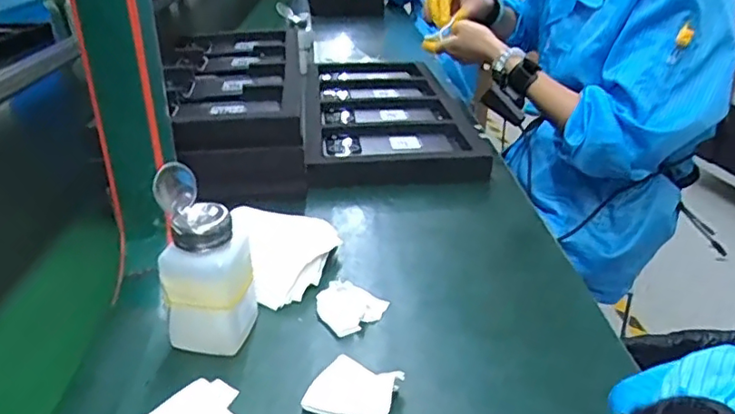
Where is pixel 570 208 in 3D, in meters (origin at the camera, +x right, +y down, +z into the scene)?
(0.313, 0.002, 0.916)

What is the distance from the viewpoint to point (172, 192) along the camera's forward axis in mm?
381

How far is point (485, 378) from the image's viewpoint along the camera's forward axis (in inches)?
16.26

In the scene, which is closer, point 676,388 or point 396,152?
point 676,388

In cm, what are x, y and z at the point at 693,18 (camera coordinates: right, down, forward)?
(37.4, -21.6, 68.2)

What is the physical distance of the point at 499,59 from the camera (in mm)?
838

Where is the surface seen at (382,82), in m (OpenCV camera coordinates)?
(0.025, -0.208, 0.991)

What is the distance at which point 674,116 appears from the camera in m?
0.74

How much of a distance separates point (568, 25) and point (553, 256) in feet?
1.49

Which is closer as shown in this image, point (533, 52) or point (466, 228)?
point (466, 228)

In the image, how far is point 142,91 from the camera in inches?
17.21

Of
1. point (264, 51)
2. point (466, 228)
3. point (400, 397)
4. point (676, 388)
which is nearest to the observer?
point (676, 388)

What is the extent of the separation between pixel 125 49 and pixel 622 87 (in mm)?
592

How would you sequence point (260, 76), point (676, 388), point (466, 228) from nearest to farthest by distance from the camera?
point (676, 388) → point (466, 228) → point (260, 76)

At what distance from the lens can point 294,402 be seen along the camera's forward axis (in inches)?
15.33

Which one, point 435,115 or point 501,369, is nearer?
point 501,369

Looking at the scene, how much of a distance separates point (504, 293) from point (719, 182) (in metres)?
1.75

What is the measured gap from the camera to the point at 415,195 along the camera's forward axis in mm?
649

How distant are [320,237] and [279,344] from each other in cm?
12.8

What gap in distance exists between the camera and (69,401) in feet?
1.33

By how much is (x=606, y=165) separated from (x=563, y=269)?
1.042ft

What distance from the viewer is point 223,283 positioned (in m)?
0.40

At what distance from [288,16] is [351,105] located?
0.963 feet
